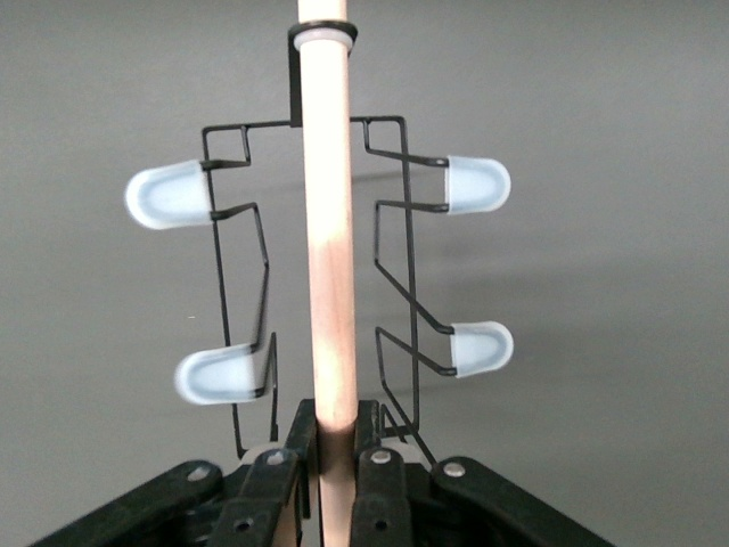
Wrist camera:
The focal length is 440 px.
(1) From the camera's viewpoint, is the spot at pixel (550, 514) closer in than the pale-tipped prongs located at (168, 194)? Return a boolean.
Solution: true
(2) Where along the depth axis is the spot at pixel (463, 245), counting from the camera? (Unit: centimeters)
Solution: The spot at pixel (463, 245) sits about 47.9 centimeters away.
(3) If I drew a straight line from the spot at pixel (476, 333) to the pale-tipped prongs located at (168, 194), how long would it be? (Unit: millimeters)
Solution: I get 117 millimeters.
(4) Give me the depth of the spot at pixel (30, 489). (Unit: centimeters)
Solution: I'd estimate 55.4 centimeters.
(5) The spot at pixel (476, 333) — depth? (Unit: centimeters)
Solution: That's 16.1 centimeters.
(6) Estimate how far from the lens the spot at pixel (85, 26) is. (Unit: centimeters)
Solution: Looks like 44.0 centimeters.
